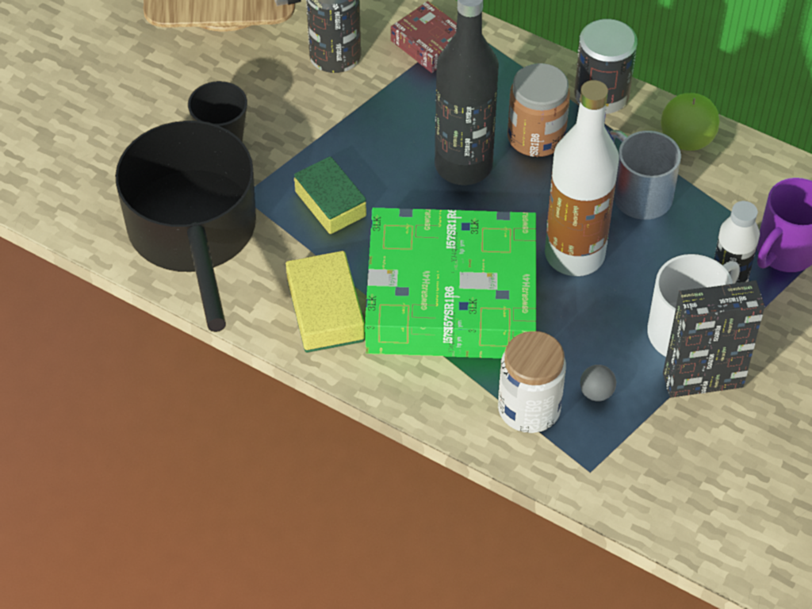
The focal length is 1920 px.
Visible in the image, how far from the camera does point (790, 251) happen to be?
235.7 cm

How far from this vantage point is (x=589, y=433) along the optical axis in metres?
2.25

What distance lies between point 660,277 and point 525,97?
0.31 m

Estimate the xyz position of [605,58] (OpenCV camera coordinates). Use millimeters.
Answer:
(255, -315, 2454)

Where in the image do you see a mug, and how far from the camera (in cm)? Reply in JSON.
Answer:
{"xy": [787, 227], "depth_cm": 232.4}

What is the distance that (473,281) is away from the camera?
2.31 metres

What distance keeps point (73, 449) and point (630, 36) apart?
1.34 metres

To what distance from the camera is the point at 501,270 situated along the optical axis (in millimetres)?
2316

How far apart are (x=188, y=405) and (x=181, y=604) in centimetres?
38.7

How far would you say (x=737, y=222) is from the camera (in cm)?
227.3

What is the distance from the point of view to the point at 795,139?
2.83 m

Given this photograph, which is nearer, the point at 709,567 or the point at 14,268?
the point at 709,567

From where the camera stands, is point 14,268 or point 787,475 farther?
point 14,268

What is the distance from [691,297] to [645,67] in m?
0.82

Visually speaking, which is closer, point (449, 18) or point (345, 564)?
point (449, 18)

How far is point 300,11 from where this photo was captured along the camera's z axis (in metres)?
2.65

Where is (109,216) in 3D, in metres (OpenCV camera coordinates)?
(-0.378, -0.113, 2.441)

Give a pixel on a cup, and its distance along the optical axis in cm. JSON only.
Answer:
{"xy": [220, 105], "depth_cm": 250.0}

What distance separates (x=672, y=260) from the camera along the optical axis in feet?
7.48
